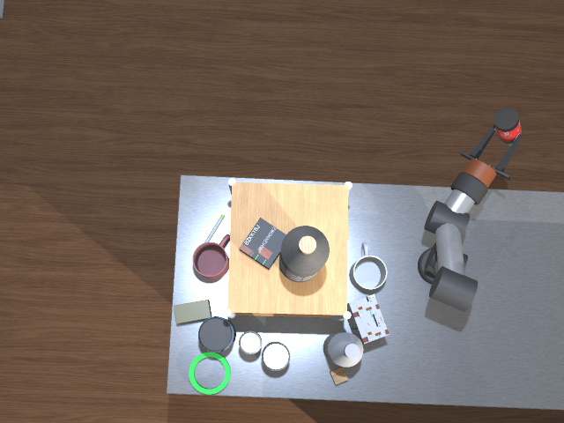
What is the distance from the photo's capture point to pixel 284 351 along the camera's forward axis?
1.722 meters

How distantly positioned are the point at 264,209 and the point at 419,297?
0.514 meters

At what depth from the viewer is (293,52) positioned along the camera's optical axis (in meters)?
2.792

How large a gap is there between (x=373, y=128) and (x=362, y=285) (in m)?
1.020

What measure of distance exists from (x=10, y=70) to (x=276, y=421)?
5.229ft

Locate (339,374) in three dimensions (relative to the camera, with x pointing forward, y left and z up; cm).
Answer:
(180.4, -13.9, -39.1)

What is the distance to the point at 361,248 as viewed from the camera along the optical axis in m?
1.857

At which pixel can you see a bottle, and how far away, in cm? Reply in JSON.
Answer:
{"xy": [303, 253], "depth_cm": 129.1}

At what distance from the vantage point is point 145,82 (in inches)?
108.75

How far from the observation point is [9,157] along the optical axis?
106.57 inches

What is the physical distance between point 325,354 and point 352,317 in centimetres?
13.6

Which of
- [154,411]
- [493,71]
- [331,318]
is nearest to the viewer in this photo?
[331,318]

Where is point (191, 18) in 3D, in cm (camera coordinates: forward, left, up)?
(280.5, 33.8, 72.0)

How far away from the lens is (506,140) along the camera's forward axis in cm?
169.4

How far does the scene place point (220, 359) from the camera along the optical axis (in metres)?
1.813

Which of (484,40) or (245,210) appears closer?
(245,210)

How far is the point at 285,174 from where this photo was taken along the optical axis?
2718 mm

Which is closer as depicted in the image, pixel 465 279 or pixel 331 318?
pixel 465 279
